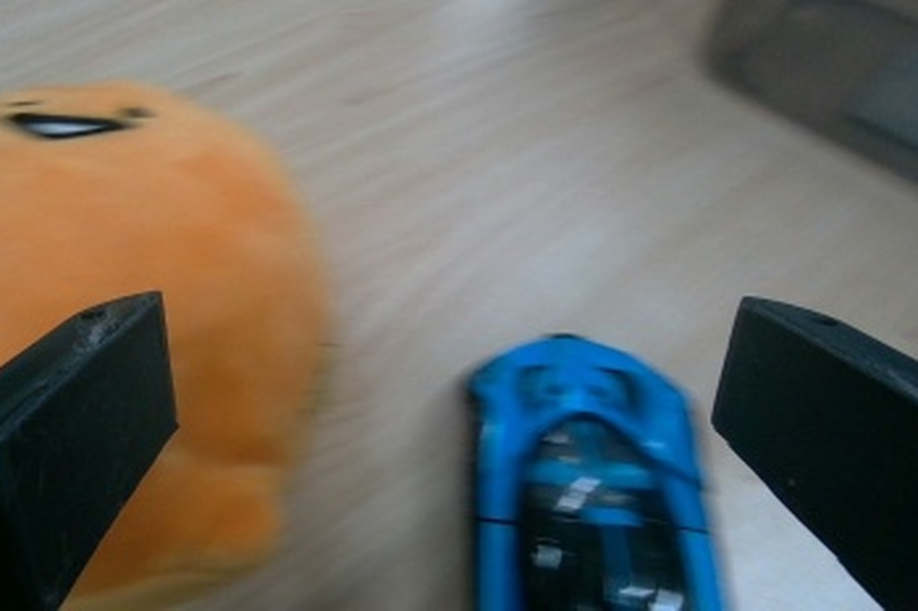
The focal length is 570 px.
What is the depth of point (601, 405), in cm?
17.1
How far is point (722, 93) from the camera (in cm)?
27.5
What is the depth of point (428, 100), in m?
0.277
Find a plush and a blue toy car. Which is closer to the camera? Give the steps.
Plush: at (77, 197), depth ≈ 12.2 cm
Blue toy car: at (594, 541), depth ≈ 14.6 cm
Comparison: 12.2 < 14.6
Closer: plush
